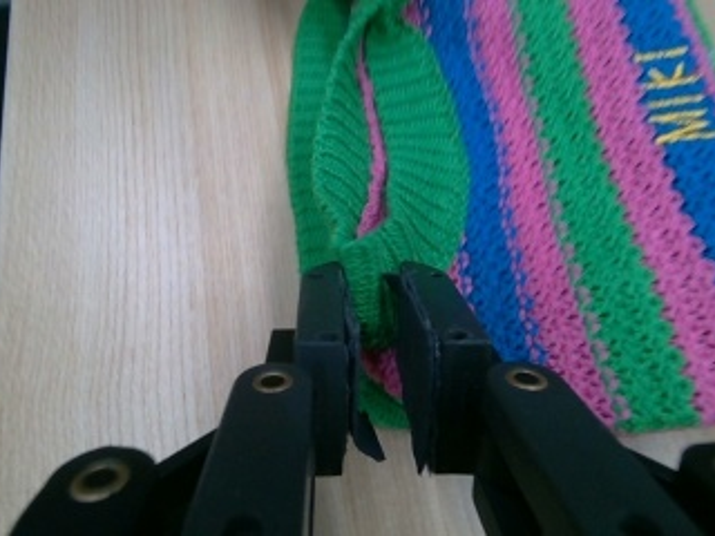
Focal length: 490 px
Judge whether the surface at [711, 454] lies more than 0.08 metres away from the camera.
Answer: No
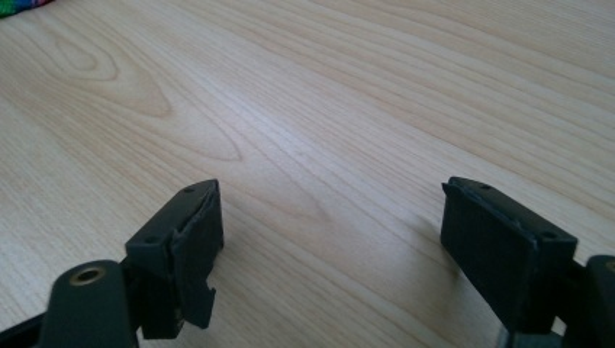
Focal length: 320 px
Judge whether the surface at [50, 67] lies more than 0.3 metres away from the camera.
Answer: No
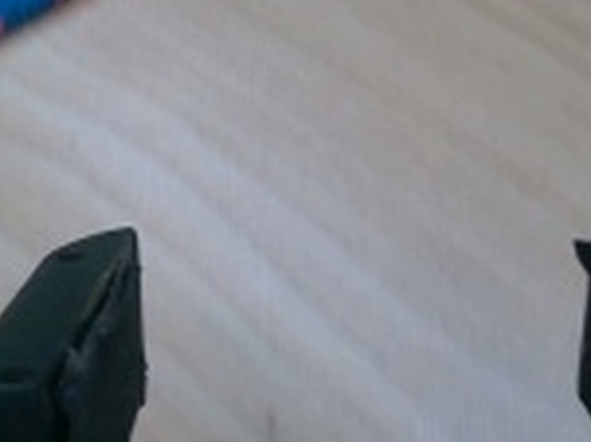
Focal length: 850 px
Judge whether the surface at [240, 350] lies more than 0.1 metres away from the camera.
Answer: Yes
